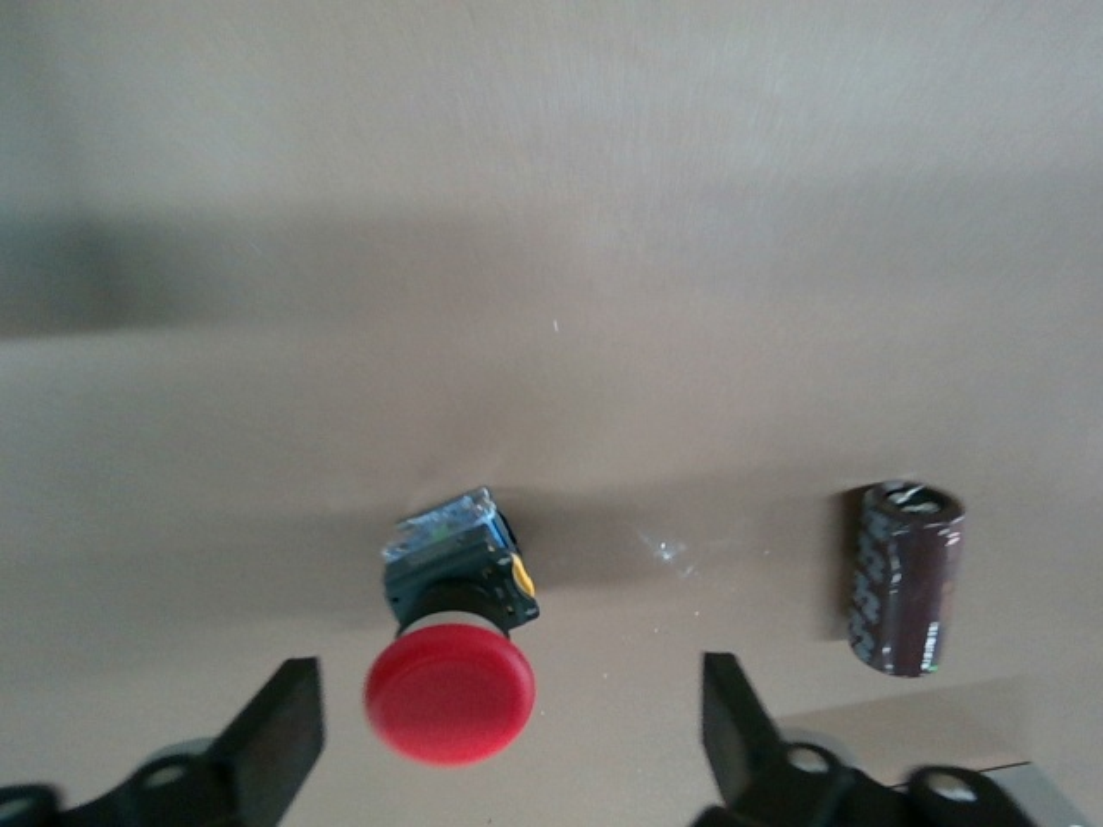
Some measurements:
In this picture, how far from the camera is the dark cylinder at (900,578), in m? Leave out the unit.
0.215
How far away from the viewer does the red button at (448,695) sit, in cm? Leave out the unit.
14.7
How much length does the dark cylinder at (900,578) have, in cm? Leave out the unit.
6.6
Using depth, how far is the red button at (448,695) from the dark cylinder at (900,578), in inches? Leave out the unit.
6.0
